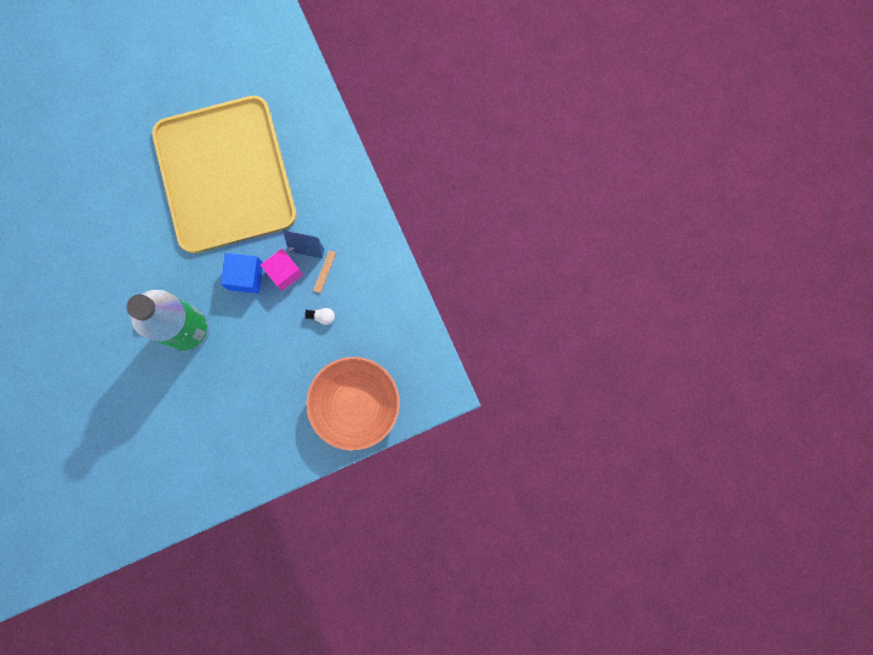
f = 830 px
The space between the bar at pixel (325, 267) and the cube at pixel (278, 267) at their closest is 2.3 cm.
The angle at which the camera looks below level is 82 degrees.
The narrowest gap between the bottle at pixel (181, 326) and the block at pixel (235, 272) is 4.7 cm.
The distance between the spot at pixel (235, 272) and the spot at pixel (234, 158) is 18.4 cm.
